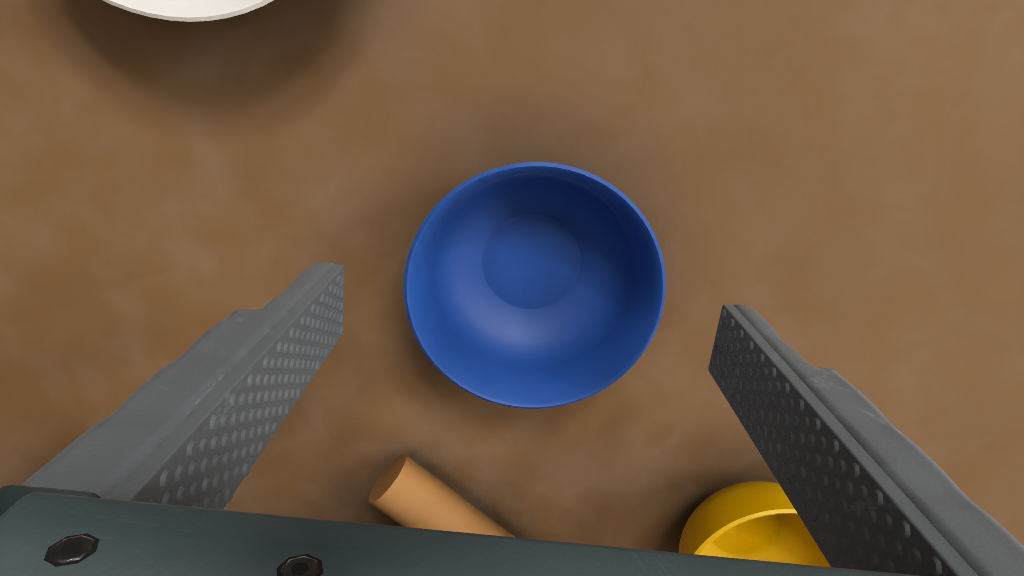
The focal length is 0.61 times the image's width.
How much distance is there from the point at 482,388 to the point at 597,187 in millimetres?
100

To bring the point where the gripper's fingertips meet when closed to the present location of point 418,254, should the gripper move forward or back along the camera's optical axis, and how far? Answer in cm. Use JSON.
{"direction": "forward", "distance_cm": 5.3}

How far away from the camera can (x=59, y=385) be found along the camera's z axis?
1.092 ft

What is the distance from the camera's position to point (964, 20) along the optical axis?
27.5 cm

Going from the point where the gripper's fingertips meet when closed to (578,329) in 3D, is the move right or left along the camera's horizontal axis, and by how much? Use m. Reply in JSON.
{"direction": "right", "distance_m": 0.026}

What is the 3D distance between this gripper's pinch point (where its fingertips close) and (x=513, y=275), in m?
0.099

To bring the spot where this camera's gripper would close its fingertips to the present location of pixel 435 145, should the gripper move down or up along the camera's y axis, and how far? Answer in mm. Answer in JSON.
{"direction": "up", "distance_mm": 75}

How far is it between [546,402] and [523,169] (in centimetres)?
10.3

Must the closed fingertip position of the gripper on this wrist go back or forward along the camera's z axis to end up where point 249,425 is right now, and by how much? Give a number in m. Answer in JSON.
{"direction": "back", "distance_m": 0.073}

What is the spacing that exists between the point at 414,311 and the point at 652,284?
101mm

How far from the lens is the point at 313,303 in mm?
173

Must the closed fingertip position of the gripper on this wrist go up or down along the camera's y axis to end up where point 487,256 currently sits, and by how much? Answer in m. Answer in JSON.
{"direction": "up", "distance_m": 0.025}

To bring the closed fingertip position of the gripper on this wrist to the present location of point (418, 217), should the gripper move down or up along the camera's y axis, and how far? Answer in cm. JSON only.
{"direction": "up", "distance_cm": 4.4}

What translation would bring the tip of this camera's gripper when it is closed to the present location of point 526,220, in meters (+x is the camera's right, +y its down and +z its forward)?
(0.001, -0.041, 0.089)

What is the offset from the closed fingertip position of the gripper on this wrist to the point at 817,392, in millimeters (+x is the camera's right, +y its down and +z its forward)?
(65, 14, -61)

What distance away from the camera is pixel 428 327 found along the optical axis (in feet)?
0.908

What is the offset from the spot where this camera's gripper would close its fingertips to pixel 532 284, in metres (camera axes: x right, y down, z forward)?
(0.004, -0.012, 0.099)

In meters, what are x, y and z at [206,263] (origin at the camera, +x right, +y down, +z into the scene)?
(-0.149, -0.012, 0.311)

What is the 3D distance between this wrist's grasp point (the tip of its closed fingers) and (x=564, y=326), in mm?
102

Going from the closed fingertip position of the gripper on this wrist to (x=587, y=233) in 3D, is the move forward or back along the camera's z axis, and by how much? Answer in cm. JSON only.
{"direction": "forward", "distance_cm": 8.7}
